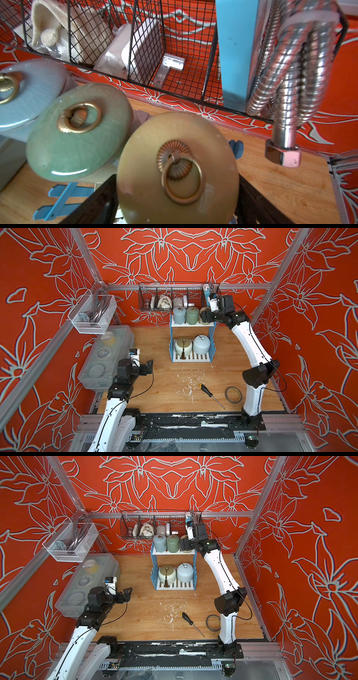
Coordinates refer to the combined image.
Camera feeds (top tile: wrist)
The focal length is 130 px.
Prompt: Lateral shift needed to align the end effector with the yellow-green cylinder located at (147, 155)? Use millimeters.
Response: Left 17 mm.

